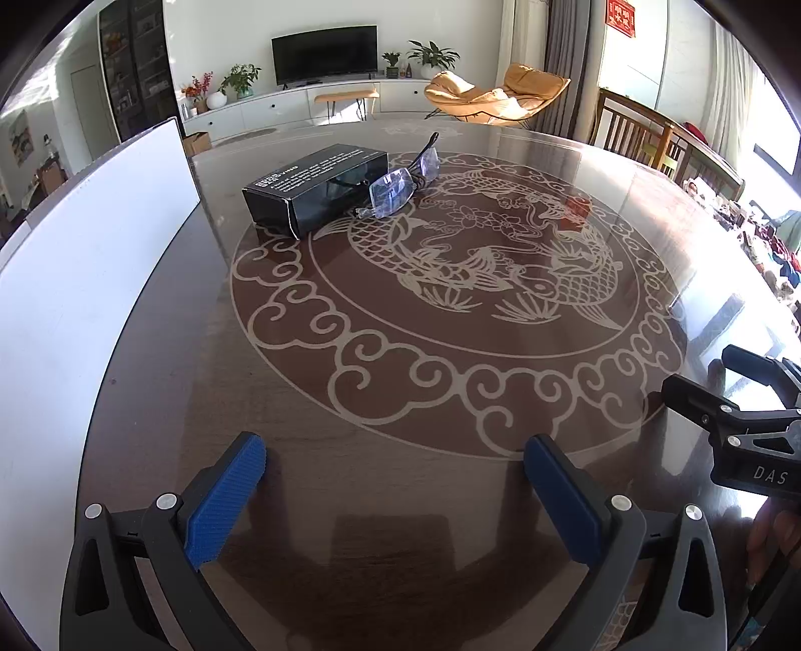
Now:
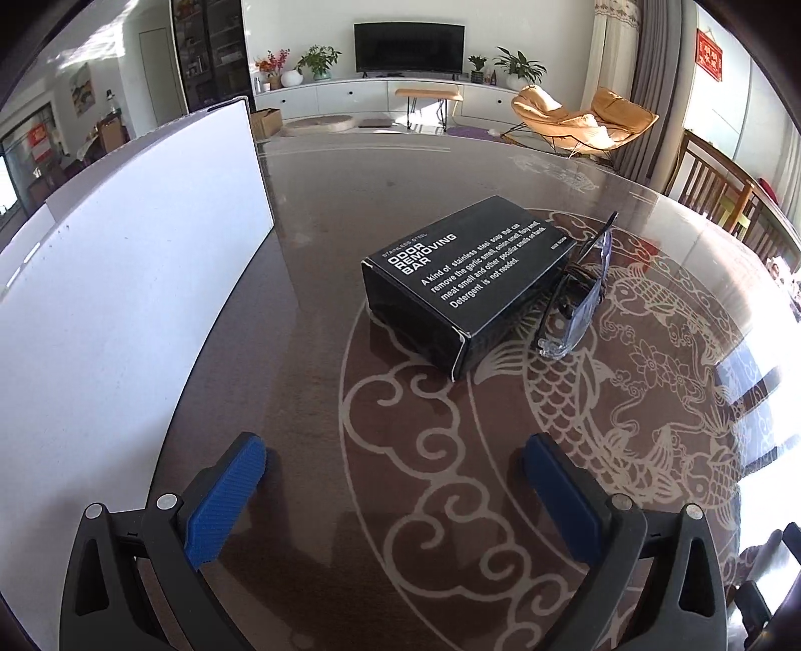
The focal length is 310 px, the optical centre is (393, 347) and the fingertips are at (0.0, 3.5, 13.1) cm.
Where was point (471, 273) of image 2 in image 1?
[300, 178]
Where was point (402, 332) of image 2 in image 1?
[272, 227]
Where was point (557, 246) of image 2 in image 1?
[367, 156]
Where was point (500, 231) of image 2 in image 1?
[328, 158]
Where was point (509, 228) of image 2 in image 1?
[335, 156]
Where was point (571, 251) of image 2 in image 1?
[384, 159]
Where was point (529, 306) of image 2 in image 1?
[358, 199]
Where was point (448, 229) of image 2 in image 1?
[294, 164]
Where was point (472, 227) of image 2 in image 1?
[310, 160]
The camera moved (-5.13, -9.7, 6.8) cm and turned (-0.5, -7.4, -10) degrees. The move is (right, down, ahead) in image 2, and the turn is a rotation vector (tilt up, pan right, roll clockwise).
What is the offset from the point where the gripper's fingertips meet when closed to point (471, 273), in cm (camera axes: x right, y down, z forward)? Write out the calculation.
Same point in image 1: (300, 178)
Lens distortion: too large to triangulate
Depth by eye ~ 12.3 cm
Right of the camera ~ 3.2 cm
Down from the camera ~ -3.1 cm
Offset = (right, down, depth) - fingertips = (3.2, -3.1, 12.3) - (0.0, 3.5, 13.1) = (3.2, -6.6, -0.8) cm
Would the fingertips close on that exact spot? no
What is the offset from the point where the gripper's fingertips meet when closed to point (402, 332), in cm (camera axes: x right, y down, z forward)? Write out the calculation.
Same point in image 1: (272, 227)
Lens distortion: too large to triangulate
Depth by eye ~ 14.0 cm
Right of the camera = (x - centre x) * depth / focal length = (402 - 393) * 14.0 / 310 = 0.4 cm
Down from the camera = (y - centre y) * depth / focal length = (332 - 347) * 14.0 / 310 = -0.7 cm
Offset = (right, down, depth) - fingertips = (0.4, -0.7, 14.0) - (0.0, 3.5, 13.1) = (0.4, -4.2, 0.9) cm
Would the fingertips close on that exact spot? no
